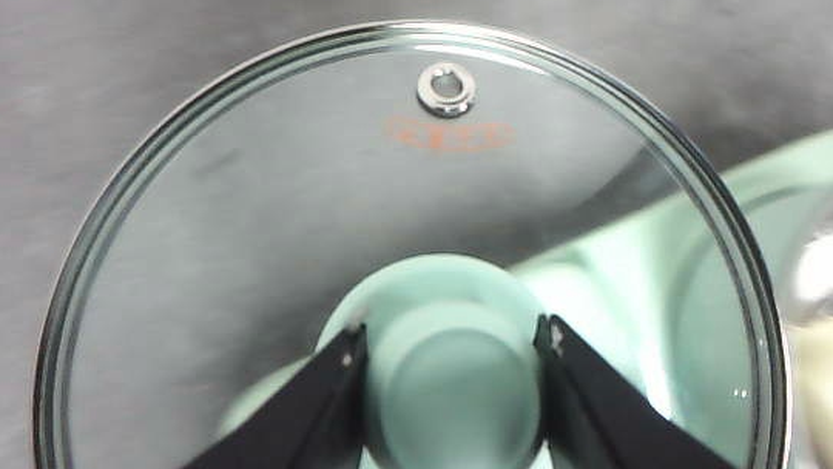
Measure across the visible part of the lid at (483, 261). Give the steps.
Physical size ≈ 14.8 cm
Endpoints: (56, 290), (754, 244)
Apparent size = sqrt((754 - 56)^2 + (290 - 244)^2) = 700 px
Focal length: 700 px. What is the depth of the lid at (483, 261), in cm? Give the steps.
Distance = focal length * physical size / apparent size = 700 * 14.8 / 700 = 14.8 cm
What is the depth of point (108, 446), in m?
0.322
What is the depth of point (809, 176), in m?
0.339
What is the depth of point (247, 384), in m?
0.343
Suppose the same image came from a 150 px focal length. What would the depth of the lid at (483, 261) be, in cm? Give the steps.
Distance = focal length * physical size / apparent size = 150 * 14.8 / 700 = 3.2 cm
